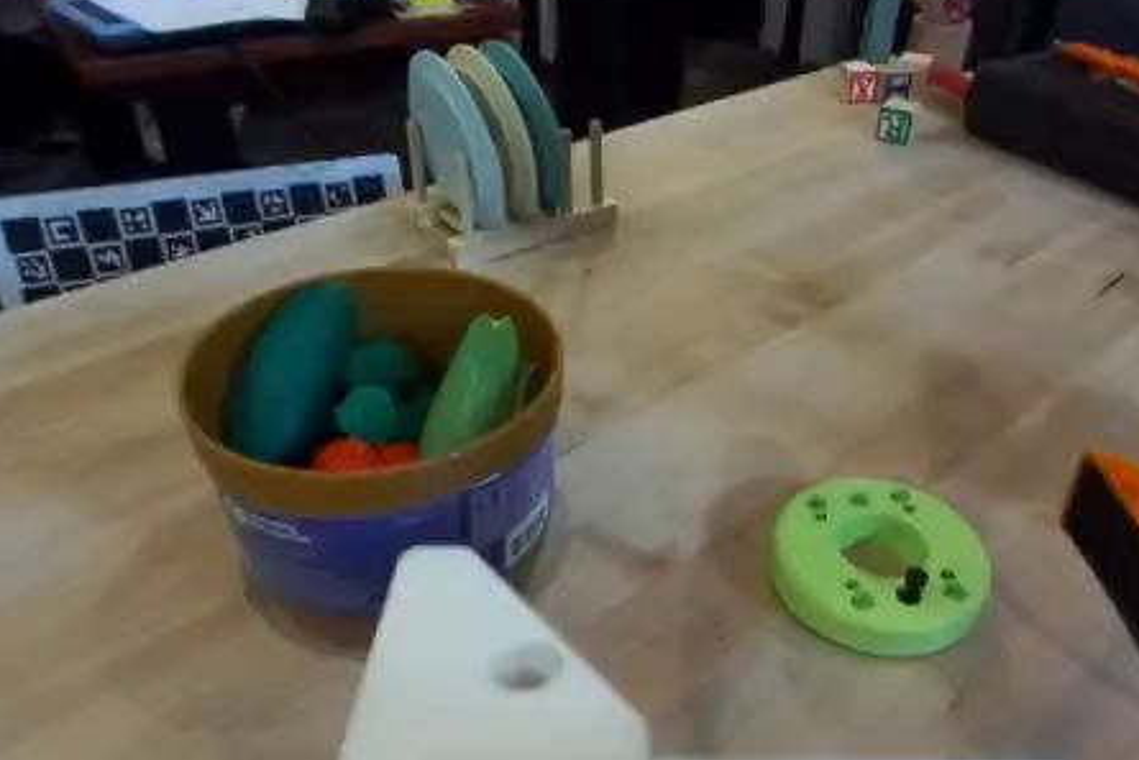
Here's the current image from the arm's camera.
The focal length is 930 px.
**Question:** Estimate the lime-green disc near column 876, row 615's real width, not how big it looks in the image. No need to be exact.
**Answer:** 3 in wide.

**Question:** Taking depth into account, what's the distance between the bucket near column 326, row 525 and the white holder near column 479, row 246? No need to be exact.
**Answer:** approx 14 in

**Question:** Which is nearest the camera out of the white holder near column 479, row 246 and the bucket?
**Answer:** The bucket, it seems.

